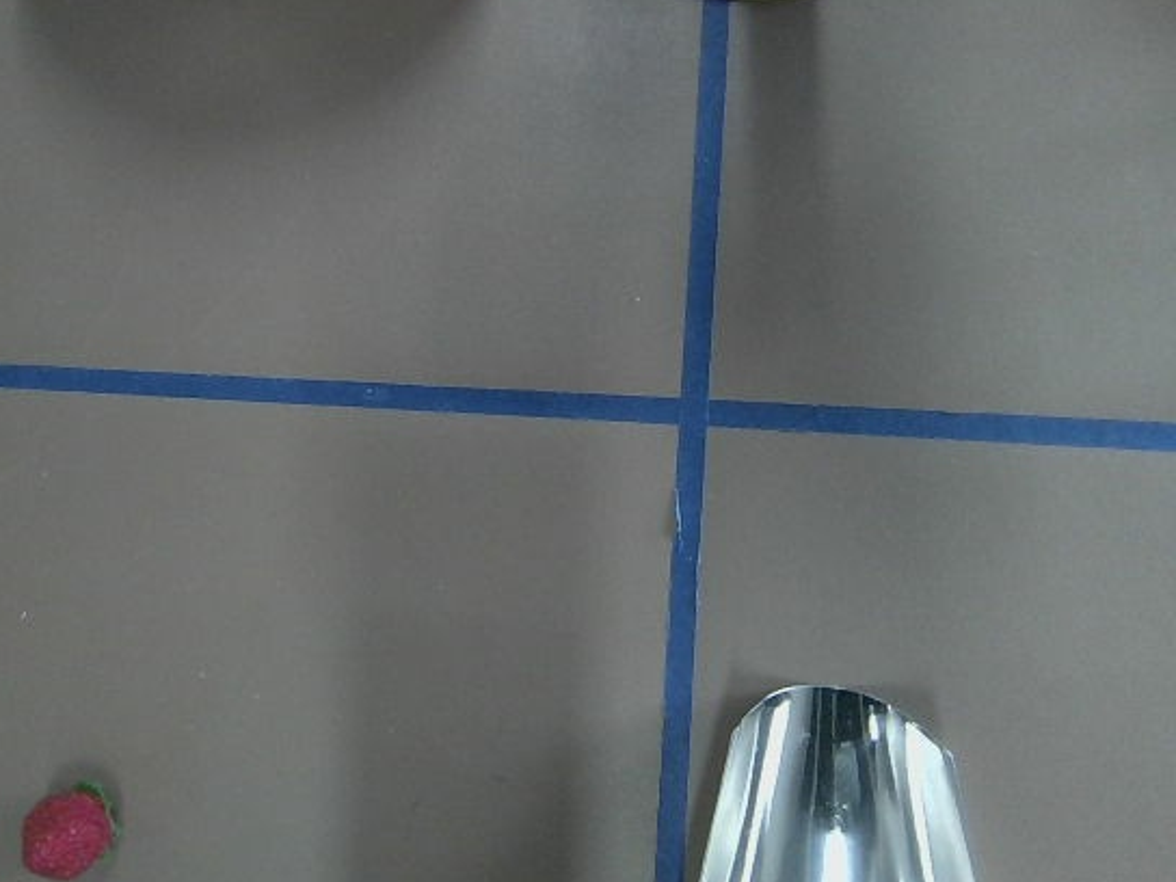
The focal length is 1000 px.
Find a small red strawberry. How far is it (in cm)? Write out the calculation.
Position in the image: (68, 826)
Opposite edges: (53, 797), (82, 871)
Apparent span = √((82 - 53)² + (871 - 797)²) = 79 px
Physical span ≈ 2.9 cm
Distance from the camera = focal length · physical span / apparent span = 1000 · 2.9 / 79 = 36.7 cm
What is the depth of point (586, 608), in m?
0.37
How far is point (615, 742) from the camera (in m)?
0.36
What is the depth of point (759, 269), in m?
0.37
